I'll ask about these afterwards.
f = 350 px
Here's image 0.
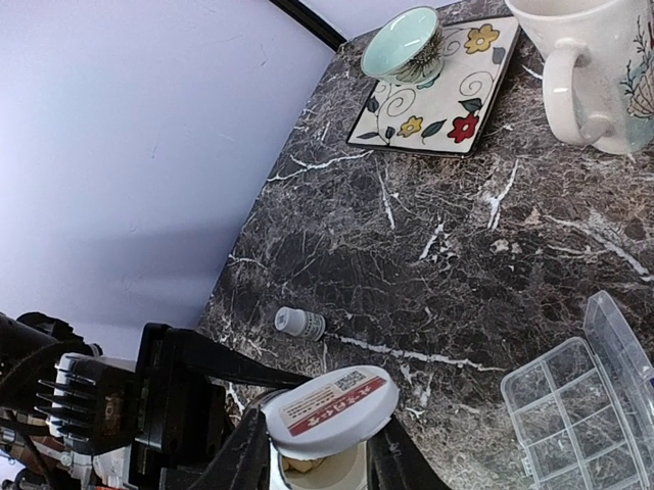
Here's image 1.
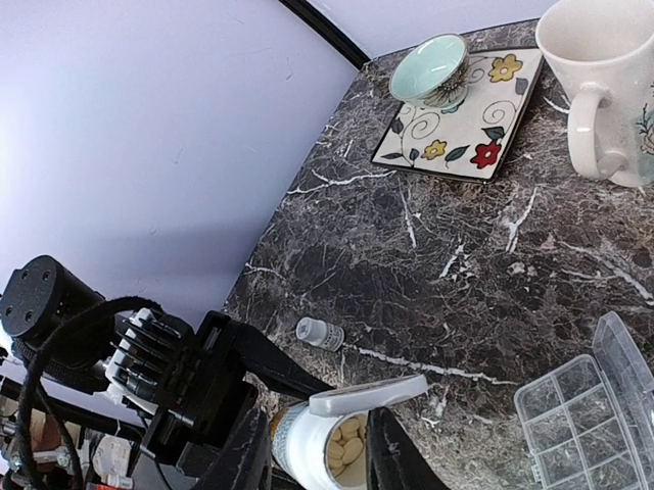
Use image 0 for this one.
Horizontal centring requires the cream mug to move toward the left.
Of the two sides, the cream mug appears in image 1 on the right.
